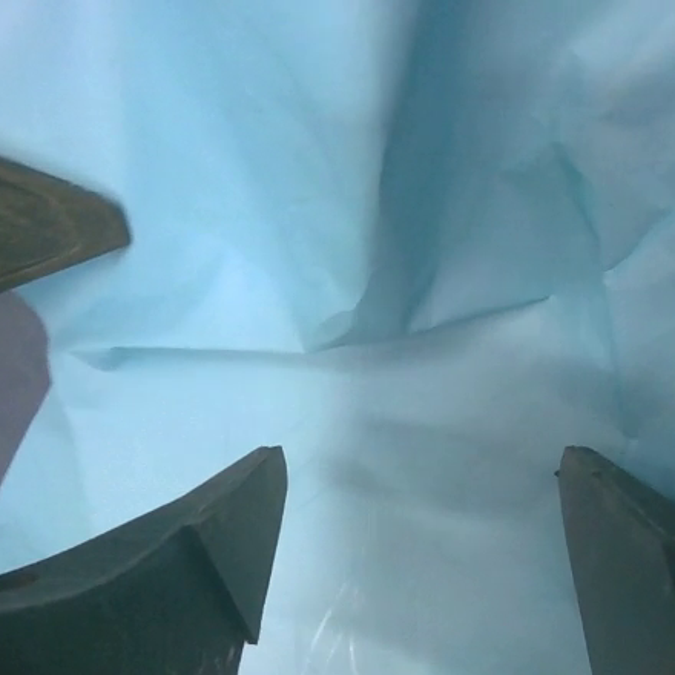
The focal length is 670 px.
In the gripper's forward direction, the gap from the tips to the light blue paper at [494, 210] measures 4 centimetres.
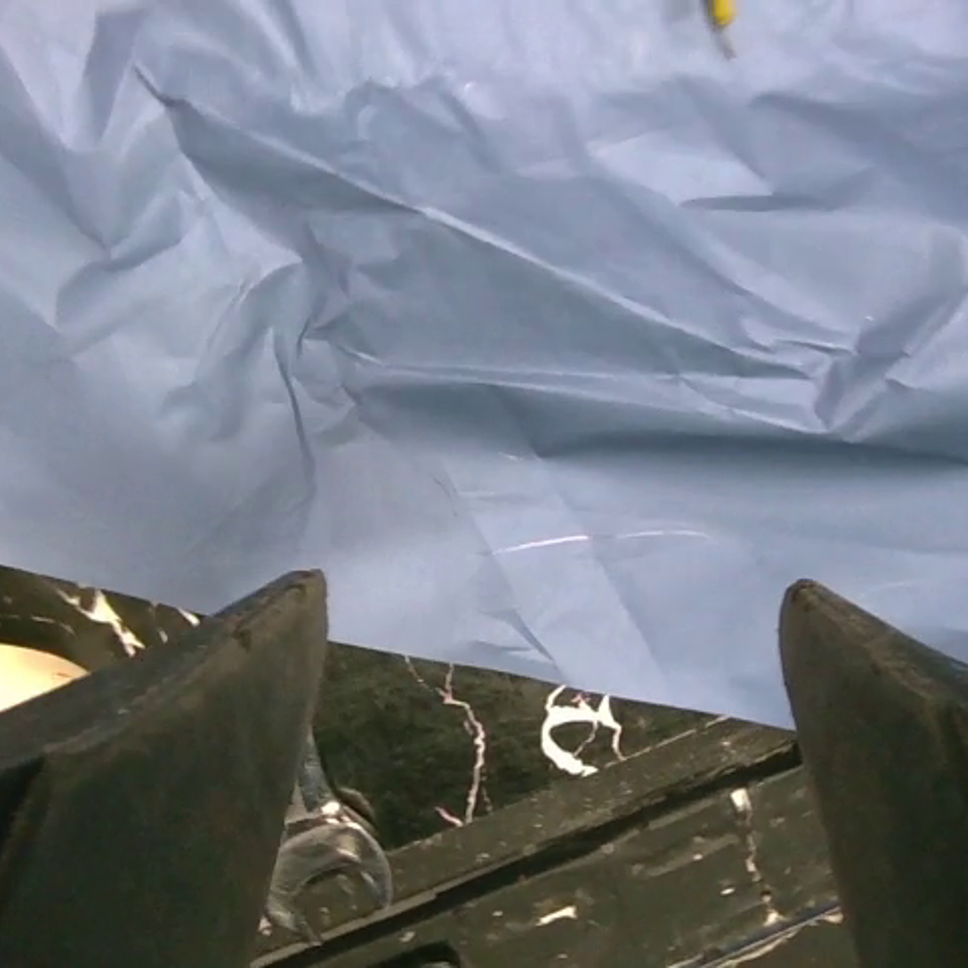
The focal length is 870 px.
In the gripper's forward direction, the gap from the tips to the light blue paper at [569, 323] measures 12 centimetres.
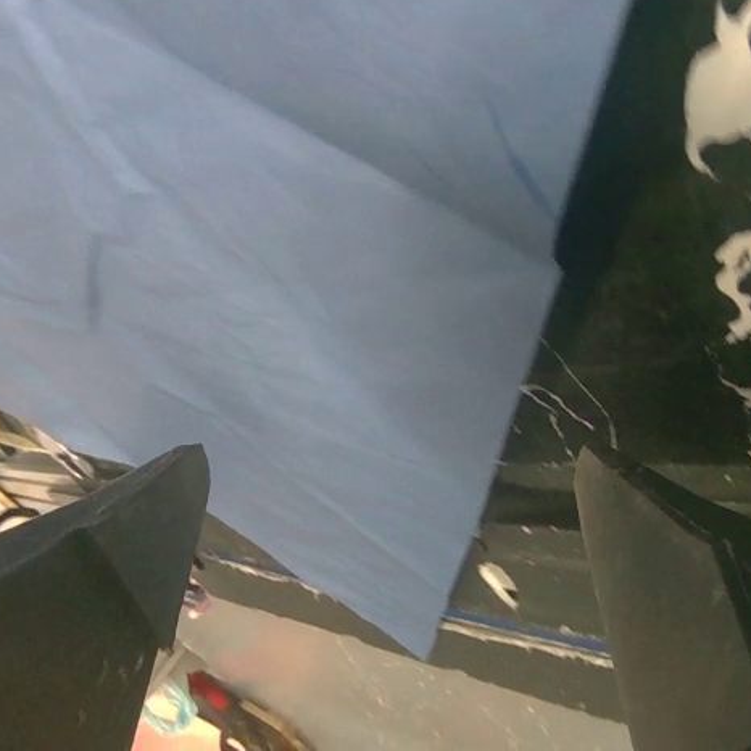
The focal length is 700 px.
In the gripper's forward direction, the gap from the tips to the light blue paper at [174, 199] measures 8 centimetres.
